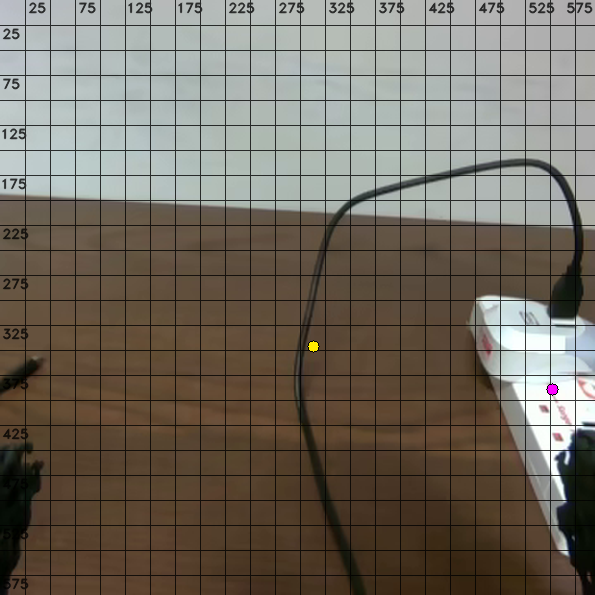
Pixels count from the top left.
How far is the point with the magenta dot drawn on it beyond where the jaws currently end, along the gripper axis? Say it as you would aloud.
Twenty centimetres.
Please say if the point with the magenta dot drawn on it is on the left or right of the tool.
Right.
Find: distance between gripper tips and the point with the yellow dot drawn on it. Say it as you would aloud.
Thirty-one centimetres.
